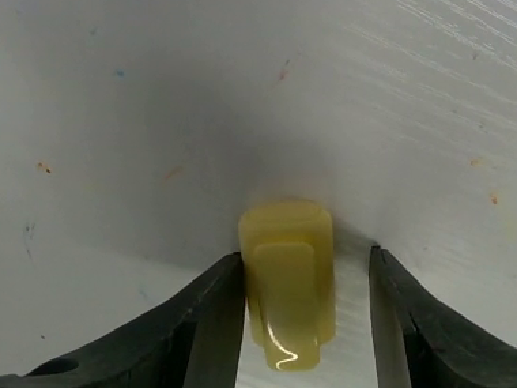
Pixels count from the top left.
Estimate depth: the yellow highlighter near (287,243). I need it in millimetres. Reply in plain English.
About 129 mm from the camera.
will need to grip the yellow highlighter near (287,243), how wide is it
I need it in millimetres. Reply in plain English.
Somewhere near 22 mm.
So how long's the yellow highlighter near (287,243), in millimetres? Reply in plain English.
I'd say 44 mm.
